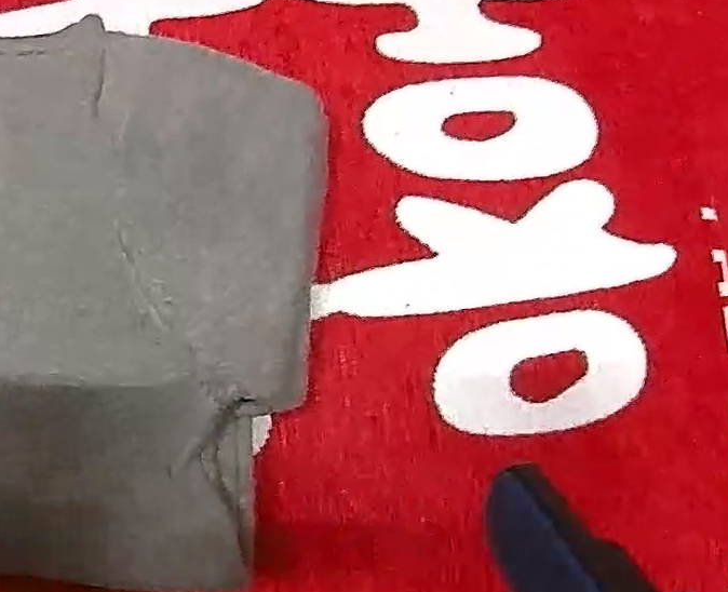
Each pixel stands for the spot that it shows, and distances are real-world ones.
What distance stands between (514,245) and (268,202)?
0.164 m

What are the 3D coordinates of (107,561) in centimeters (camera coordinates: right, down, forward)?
(-12.8, 14.1, 30.7)

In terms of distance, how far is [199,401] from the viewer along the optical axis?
0.321 metres

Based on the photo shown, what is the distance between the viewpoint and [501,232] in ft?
1.378

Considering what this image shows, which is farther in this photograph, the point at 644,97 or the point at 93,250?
the point at 644,97

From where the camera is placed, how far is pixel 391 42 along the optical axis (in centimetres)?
44.4

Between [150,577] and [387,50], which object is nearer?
[150,577]

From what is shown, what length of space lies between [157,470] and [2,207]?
16.8 centimetres

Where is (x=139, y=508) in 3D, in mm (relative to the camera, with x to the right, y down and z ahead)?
(-110, 110, 312)

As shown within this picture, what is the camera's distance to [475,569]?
0.374 meters

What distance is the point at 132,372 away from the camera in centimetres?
31.8

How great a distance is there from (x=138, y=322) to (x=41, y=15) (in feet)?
0.878

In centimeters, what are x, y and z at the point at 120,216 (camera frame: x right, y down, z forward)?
(-12.9, -4.3, 33.5)

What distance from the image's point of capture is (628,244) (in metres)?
0.438

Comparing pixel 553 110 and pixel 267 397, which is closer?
pixel 267 397

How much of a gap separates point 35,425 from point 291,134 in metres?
0.214

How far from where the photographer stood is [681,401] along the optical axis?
0.427 m

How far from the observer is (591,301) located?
420 mm

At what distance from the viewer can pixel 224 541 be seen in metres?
0.313

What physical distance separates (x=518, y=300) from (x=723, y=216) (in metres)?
0.214

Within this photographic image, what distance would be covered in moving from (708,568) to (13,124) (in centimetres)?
55.7
